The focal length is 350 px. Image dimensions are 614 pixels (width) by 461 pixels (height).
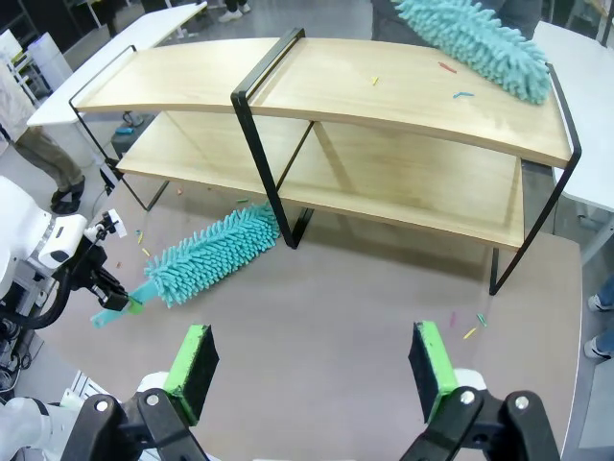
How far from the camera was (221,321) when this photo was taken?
63.0 cm

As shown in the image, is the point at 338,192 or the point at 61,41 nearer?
the point at 338,192

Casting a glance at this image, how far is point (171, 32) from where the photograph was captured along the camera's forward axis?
153.3cm

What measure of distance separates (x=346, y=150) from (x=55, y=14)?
5.765m

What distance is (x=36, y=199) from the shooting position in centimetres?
236.3

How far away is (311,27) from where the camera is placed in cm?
299.5

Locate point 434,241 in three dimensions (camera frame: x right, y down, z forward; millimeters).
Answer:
(245, 9, 644)

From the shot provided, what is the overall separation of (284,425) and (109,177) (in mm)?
1809

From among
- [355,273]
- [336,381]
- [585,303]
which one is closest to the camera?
[336,381]

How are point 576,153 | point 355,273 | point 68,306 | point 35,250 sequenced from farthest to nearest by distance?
point 68,306
point 355,273
point 35,250
point 576,153

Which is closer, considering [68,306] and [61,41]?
[68,306]

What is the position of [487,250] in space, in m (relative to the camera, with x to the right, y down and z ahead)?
(0.350, 0.026, 0.613)

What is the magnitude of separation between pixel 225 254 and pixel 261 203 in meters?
0.167

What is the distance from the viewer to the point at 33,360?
5.289ft

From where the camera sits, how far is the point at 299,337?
591 mm

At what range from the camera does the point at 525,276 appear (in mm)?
568

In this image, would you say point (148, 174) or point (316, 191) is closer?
point (316, 191)

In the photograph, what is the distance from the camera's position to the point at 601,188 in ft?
1.982

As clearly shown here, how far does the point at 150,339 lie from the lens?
2.072 ft

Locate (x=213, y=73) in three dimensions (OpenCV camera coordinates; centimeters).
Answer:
(-14.4, -25.0, 47.9)

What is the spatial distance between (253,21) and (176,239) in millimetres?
3564

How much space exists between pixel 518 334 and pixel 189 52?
77.6 centimetres

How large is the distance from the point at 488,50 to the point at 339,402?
1.829ft
